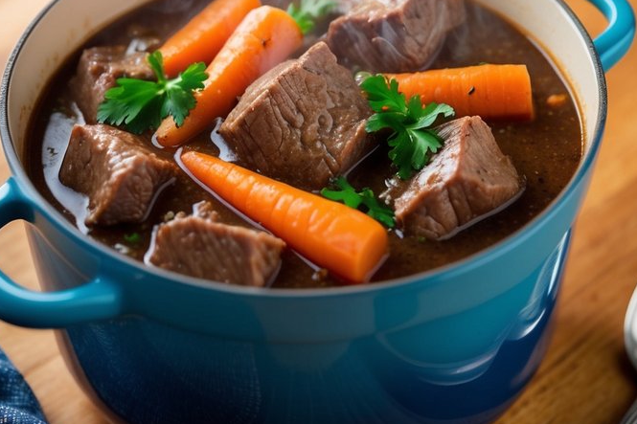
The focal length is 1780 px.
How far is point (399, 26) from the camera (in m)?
0.65
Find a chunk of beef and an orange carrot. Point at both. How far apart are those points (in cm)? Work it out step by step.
Chunk of beef: at (301, 121), depth ≈ 60.7 cm
Orange carrot: at (296, 216), depth ≈ 57.8 cm
Gap in the image plane ≈ 3.0 cm
Depth gap = 60.7 - 57.8 = 2.9 cm
Total distance = sqrt(gap in the image plane^2 + depth gap^2) = sqrt(3.0^2 + 2.9^2) = 4.2 cm
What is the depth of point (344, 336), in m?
0.52
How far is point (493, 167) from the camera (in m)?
0.60
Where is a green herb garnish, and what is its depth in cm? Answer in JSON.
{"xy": [151, 97], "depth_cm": 62.0}
